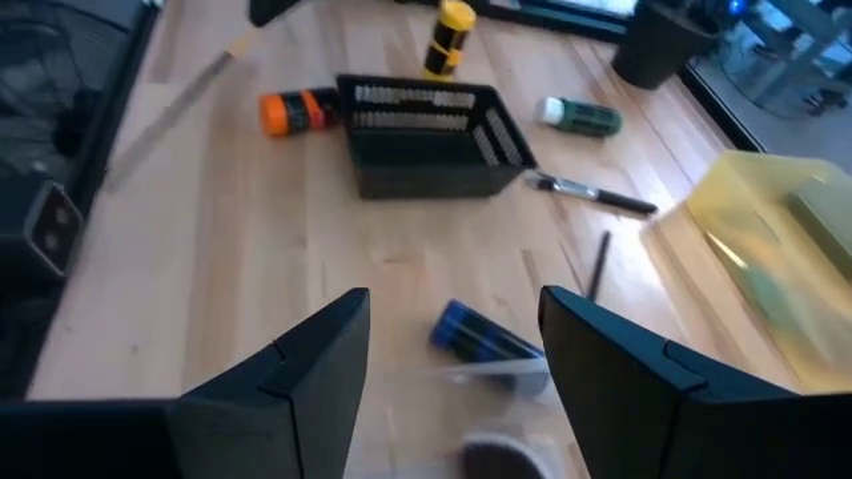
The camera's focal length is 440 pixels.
the brush at (x=137, y=152) depth along approach from the gripper tips: 23.2 centimetres
required lateral move for the brush at (x=137, y=152): left
